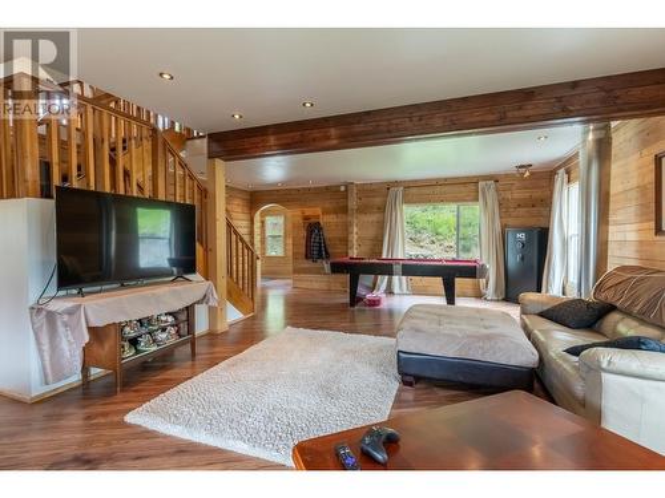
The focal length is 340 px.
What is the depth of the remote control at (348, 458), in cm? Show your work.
Edge pixels: (341, 444), (353, 470)
Actual size parallel to the image plane ≈ 9.9 cm
Size in the image = √((353 - 341)² + (470 - 444)²) = 29 px
Depth = focal length · actual size / size in the image = 340 · 9.9 / 29 = 116.1 cm
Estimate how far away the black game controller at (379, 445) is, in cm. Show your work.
Edge pixels: (393, 428), (374, 462)
Actual size parallel to the image plane ≈ 13.7 cm
Size in the image = √((393 - 374)² + (462 - 428)²) = 39 px
Depth = focal length · actual size / size in the image = 340 · 13.7 / 39 = 119.4 cm
